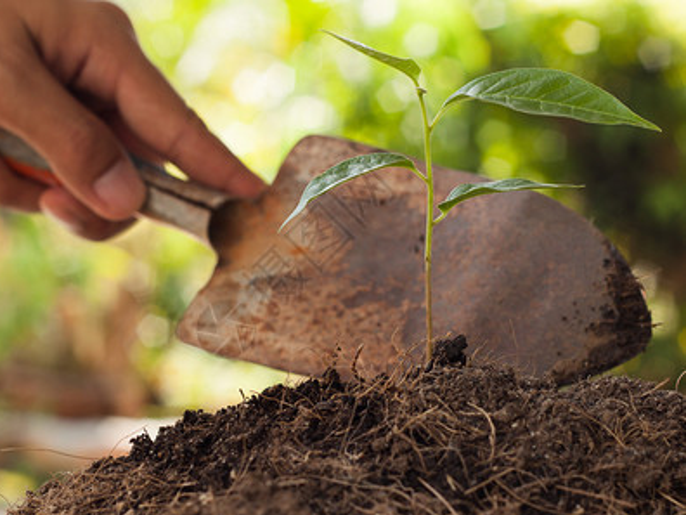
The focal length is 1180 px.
Is the breadth of the rusty trowel blade at (380, 276) smaller than 0.05 m? Yes or no?
No

The plant stem at (428, 217) is bigger or the rusty trowel blade at (380, 276) is bigger?
The rusty trowel blade

In the real world, how long is the green leaf at (550, 96) (metres)?
Approximately 0.059 m

